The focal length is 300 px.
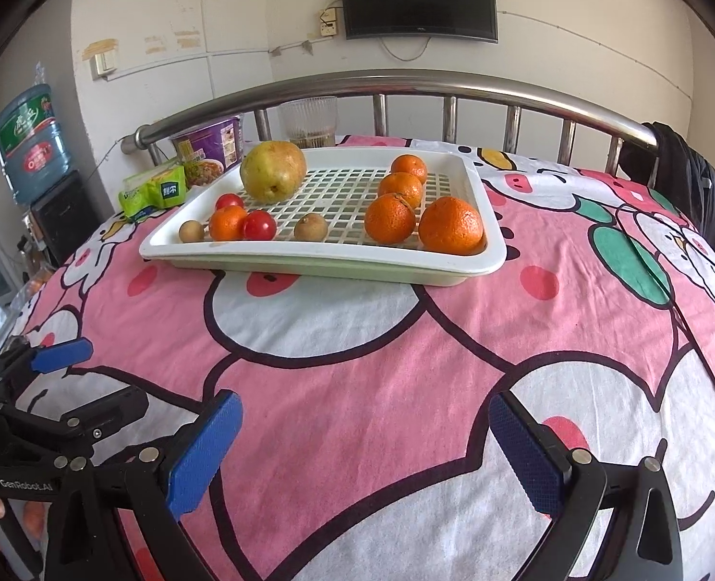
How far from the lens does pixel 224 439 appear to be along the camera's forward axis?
8.8 centimetres

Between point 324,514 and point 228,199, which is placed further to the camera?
point 228,199

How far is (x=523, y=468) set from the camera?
2.84 inches

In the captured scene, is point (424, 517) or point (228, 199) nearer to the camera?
point (424, 517)

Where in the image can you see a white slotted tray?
(317, 270)

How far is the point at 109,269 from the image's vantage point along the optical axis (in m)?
0.270

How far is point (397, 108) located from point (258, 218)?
1465 mm

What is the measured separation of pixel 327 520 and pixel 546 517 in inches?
4.01

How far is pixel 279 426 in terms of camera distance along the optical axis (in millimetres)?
135

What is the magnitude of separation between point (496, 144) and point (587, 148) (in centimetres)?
55.9

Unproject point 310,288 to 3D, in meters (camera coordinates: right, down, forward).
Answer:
(-0.033, -0.001, 0.211)

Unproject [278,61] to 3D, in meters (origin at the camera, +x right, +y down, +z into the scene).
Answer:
(-0.461, -1.337, 1.285)

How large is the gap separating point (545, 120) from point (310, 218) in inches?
62.76

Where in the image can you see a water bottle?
[31,140]

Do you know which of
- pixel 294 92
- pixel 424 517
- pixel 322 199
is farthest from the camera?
pixel 294 92

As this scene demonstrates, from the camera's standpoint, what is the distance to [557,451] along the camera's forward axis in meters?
0.061

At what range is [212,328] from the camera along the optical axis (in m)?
0.189

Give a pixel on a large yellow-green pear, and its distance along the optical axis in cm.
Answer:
[272, 170], 26.5 cm

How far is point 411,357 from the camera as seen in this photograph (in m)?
0.162

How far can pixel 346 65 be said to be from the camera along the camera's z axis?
4.113ft

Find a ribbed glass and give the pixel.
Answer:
(310, 121)
